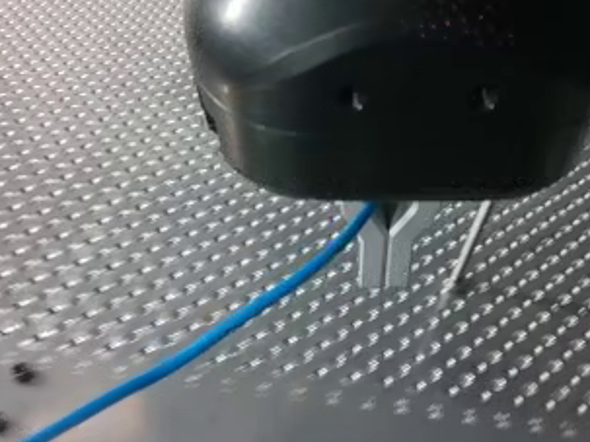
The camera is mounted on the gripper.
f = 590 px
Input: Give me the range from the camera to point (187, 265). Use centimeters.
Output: 39.8 centimeters.
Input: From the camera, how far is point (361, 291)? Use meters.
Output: 0.396 meters.
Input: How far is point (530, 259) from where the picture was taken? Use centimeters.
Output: 43.7 centimeters.
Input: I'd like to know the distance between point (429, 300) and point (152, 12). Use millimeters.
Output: 468 millimeters.
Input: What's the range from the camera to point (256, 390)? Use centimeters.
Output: 33.2 centimeters.
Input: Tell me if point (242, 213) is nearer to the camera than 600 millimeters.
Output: Yes.
